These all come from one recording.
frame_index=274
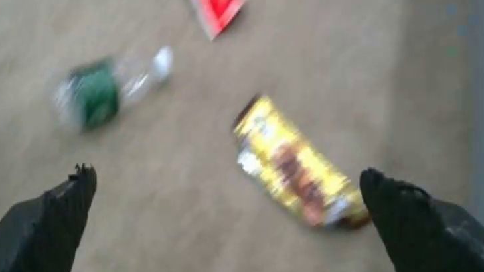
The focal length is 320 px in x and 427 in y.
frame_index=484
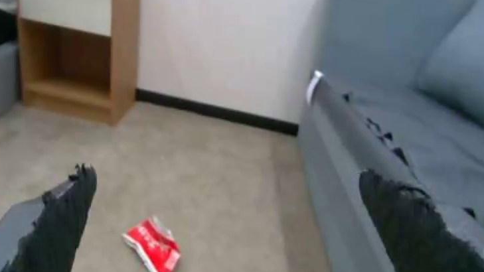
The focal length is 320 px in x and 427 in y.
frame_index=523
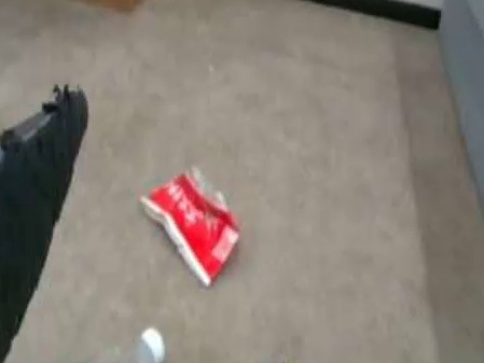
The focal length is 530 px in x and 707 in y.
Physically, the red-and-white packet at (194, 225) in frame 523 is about 15.3 centimeters in length.
